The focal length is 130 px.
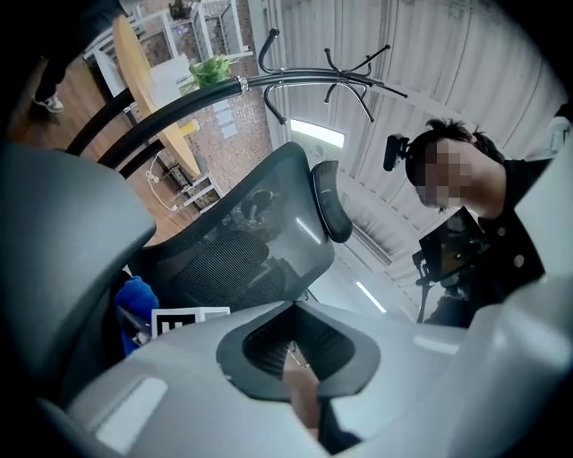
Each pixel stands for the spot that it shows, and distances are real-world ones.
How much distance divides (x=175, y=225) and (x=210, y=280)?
175.8cm

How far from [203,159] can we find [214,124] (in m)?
0.69

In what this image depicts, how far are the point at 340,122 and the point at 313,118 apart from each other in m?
0.57

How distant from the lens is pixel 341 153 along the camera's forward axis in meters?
2.24

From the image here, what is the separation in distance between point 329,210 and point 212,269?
1.349ft

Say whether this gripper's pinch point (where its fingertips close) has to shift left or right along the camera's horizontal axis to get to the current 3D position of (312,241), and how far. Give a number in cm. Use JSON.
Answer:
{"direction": "right", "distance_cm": 6.8}

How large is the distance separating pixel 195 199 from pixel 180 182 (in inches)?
17.74

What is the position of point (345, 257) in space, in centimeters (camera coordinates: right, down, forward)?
(153.1, 73.5, 361.5)

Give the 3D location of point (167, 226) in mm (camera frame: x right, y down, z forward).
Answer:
(-1402, -51, 1231)

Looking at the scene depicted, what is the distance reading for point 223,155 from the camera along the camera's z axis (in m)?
2.42

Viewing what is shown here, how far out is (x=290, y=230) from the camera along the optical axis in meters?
0.38

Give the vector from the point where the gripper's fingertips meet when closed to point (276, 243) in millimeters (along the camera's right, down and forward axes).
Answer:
(-46, -20, 243)

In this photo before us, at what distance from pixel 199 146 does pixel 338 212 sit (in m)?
2.84

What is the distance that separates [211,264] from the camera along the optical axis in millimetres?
246

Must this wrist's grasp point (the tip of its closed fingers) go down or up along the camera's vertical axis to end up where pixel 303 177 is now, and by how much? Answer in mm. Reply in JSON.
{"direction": "up", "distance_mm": 209}

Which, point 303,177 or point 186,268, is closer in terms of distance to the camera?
point 186,268

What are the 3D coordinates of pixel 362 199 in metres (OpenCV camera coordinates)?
(1.314, -0.577, 2.286)

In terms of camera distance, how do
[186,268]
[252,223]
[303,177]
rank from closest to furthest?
[186,268]
[252,223]
[303,177]

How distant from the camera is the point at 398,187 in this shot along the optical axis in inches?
67.40

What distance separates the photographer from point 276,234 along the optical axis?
34.7cm

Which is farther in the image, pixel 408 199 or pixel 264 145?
pixel 264 145

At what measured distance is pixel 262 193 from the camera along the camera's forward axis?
295 mm

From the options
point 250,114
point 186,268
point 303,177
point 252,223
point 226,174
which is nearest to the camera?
point 186,268

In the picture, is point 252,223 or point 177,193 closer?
point 252,223

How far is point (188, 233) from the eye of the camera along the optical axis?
0.687 ft

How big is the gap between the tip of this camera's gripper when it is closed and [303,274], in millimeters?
358

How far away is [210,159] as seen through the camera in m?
2.31
